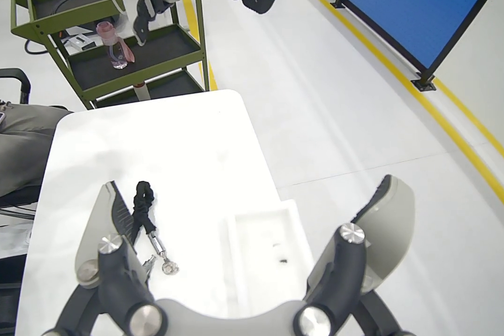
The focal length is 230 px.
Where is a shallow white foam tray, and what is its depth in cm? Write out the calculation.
Pixel: (271, 255)
Edges: (233, 268), (309, 247)
Size in the image = √((309 − 233)² + (268 − 247)²) = 79 px
True size ≈ 16.0 cm
Depth = focal length × true size / size in the image = 230 × 16.0 / 79 = 46.6 cm
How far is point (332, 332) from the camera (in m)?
0.055
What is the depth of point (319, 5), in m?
2.570
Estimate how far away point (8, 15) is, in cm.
237.2
